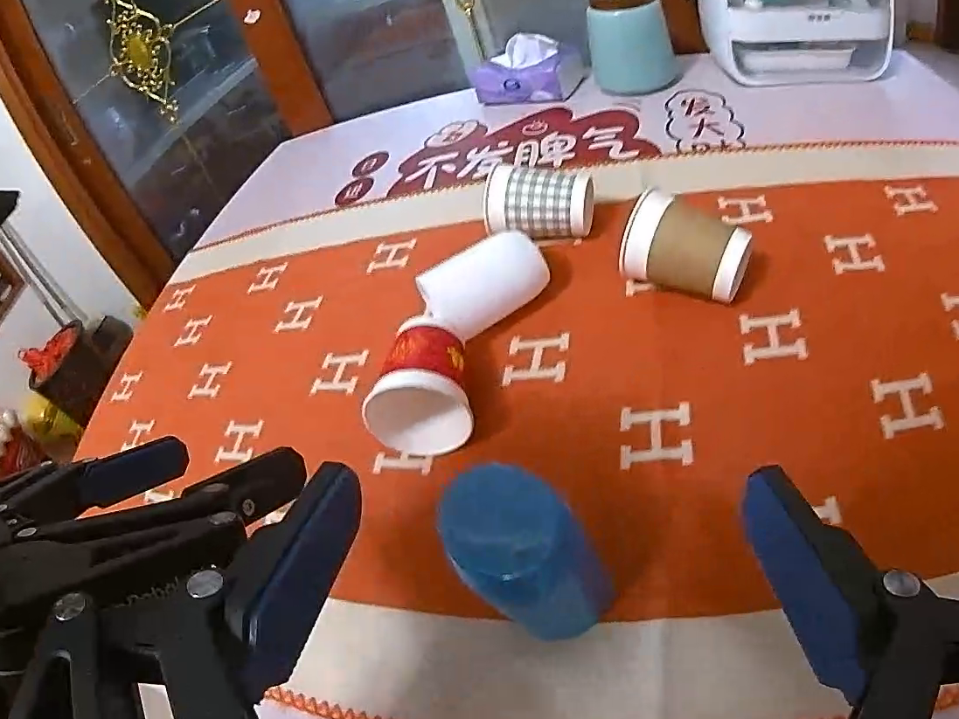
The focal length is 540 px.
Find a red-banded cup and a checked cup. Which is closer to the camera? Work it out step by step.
Red-banded cup: at (423, 393), depth ≈ 35.0 cm
Checked cup: at (538, 201), depth ≈ 46.6 cm
Comparison: 35.0 < 46.6
Closer to the camera: red-banded cup
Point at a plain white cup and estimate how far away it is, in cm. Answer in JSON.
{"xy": [485, 284], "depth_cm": 41.4}
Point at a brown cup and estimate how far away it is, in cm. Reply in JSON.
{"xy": [685, 246], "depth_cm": 38.2}
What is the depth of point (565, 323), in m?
0.432
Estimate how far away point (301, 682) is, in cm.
26.9
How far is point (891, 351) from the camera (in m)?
0.339
